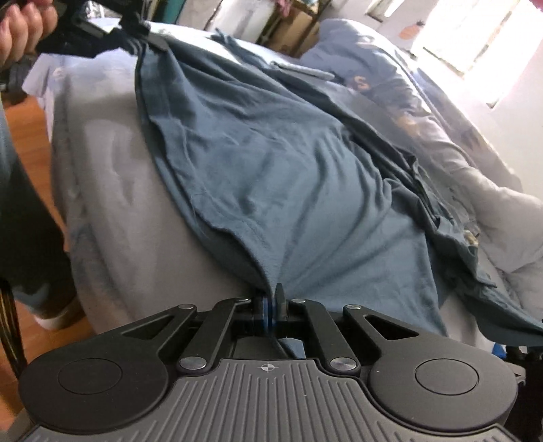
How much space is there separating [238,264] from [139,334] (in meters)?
0.084

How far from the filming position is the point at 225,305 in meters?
0.094

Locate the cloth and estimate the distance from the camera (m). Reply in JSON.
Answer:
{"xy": [441, 211], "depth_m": 0.385}

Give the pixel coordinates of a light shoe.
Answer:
(57, 312)

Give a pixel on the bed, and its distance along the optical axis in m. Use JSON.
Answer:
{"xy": [101, 190], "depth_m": 0.149}

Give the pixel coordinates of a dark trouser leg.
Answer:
(24, 211)

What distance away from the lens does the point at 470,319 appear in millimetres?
291

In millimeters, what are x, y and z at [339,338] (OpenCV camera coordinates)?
(21, 32, 70)

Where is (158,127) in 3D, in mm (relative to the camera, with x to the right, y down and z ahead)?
(-92, -86, 187)

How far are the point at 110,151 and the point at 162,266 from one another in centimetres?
10.7

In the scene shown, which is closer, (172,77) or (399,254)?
(172,77)

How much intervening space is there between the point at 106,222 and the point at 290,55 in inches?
60.93

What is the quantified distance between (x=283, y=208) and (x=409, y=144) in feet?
2.019

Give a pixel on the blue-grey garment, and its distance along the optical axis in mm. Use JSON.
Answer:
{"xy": [271, 163], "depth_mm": 238}

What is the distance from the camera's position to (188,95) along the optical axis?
21.2cm

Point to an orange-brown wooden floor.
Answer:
[26, 119]

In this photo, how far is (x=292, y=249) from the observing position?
0.615ft

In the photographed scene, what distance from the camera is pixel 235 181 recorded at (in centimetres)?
19.1

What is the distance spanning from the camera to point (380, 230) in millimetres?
266

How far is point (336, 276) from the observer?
0.652 ft

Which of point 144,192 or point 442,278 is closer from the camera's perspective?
point 144,192

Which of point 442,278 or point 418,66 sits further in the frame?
point 418,66

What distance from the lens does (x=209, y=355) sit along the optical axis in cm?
6.1
